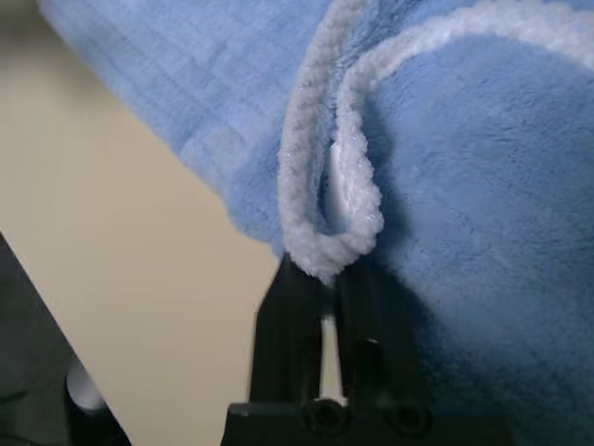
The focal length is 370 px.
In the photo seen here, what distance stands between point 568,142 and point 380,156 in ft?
0.205

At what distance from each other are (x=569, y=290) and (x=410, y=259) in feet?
0.174

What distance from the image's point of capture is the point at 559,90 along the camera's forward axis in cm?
11.3

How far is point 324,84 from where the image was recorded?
0.446ft

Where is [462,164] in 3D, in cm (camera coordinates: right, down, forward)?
(5.4, -1.8, 11.5)

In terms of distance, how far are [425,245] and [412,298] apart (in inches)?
0.67

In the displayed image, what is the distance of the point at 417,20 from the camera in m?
0.131

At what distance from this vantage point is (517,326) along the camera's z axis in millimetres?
104

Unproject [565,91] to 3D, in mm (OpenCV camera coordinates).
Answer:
(85, -41, 112)

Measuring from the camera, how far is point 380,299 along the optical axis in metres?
0.101

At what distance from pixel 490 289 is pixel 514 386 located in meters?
0.027

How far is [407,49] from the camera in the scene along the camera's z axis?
133 millimetres

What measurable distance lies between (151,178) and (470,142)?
0.167 metres

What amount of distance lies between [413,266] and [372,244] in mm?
15

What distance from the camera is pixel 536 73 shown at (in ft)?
0.378

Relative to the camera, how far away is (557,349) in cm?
10.2

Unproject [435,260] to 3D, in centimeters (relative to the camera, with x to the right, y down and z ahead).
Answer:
(4.4, 1.2, 11.2)

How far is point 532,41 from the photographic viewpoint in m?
0.117
